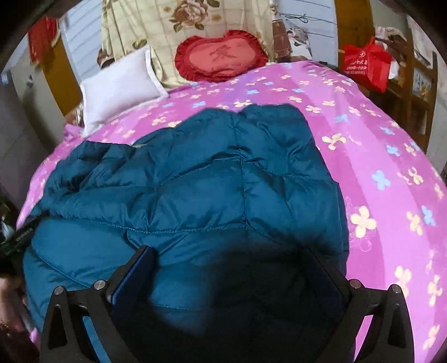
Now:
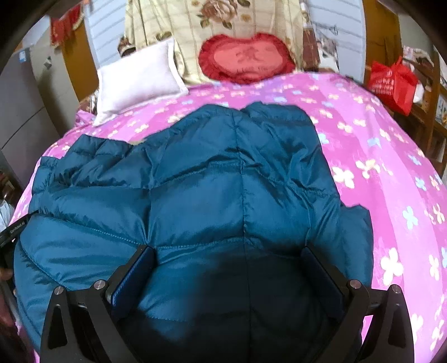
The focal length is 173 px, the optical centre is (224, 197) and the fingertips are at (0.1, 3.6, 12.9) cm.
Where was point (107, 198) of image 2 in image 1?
[115, 198]
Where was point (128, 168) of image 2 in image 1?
[134, 169]
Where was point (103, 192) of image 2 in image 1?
[110, 193]
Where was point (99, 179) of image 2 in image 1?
[107, 182]
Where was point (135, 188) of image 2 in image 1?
[141, 187]
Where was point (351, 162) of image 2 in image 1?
[318, 138]
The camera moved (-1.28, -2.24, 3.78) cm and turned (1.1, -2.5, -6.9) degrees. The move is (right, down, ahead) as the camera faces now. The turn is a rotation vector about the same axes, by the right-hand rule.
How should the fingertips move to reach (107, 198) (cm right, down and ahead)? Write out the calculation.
In image 1: (115, 198)
Lens distortion: too large to triangulate
Depth ≈ 13.6 cm
Right of the camera ≈ -11.1 cm
Down from the camera ≈ 0.0 cm
From the fingertips = (right, down, depth) - fingertips = (-11.1, 0.0, 13.6) - (0.1, 3.6, 12.9) = (-11.2, -3.6, 0.7) cm
If I closed now, would that point be between the fingertips? no
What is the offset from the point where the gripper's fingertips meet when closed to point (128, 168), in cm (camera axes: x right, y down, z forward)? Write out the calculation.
In image 1: (134, 169)
Lens distortion: too large to triangulate
Depth ≈ 16.1 cm
Right of the camera ≈ -10.2 cm
Down from the camera ≈ -3.1 cm
From the fingertips = (right, down, depth) - fingertips = (-10.2, -3.1, 16.1) - (0.1, 3.6, 12.9) = (-10.3, -6.7, 3.2) cm
If I closed now, would that point be between the fingertips? no
